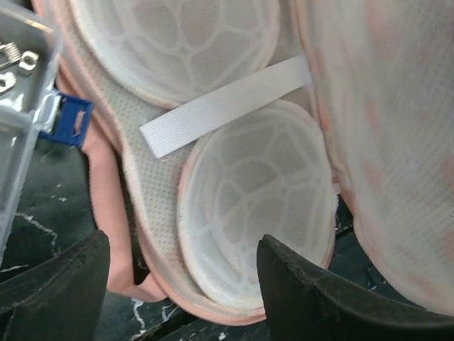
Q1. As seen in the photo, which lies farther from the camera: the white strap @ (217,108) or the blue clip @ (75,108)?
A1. the white strap

